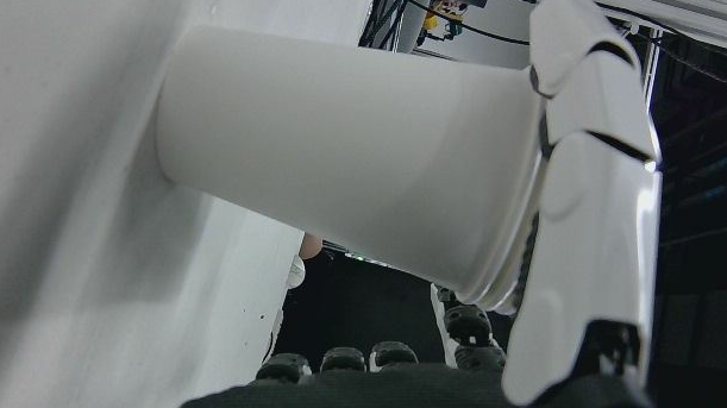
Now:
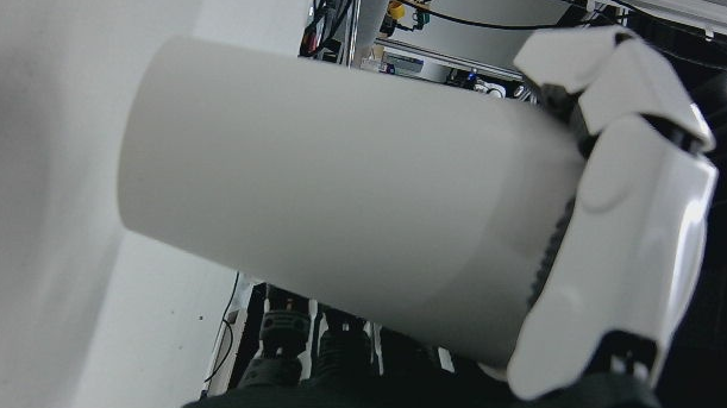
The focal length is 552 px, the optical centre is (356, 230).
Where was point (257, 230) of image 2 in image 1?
[388, 239]
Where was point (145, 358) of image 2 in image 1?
[223, 351]
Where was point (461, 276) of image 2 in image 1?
hidden
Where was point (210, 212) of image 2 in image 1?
[348, 224]
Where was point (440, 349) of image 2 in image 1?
hidden
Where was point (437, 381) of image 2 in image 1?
on the gripper
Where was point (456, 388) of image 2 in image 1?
on the gripper
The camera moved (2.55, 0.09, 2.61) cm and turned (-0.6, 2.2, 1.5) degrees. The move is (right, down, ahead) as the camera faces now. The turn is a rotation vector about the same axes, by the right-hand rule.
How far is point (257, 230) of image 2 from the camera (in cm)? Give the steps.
Same point in image 1: (388, 239)
Lens distortion: small
With the camera's turn undone = (388, 239) rotated by (0.6, -2.2, -1.5) degrees = (367, 233)
Parallax in x = 367 - 257 = 110 px
Pixels from centre = 367 - 356 = 11 px
Depth = (focal length · move right - pixels from centre · move ahead) / parallax = (552 · 2.55 - 11 · 2.61) / 110 = (1407.6 - 28.71) / 110 = 1378.89 / 110 = 12.5 cm
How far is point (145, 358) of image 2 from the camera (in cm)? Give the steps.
Same point in image 1: (223, 351)
Lens distortion: small
With the camera's turn undone = (223, 351) rotated by (0.6, -2.2, -1.5) degrees = (204, 350)
Parallax in x = 204 - 145 = 59 px
Pixels from centre = 204 - 356 = -152 px
Depth = (focal length · move right - pixels from centre · move ahead) / parallax = (552 · 2.55 - (-152) · 2.61) / 59 = (1407.6 - (-396.72)) / 59 = 1804.32 / 59 = 30.6 cm
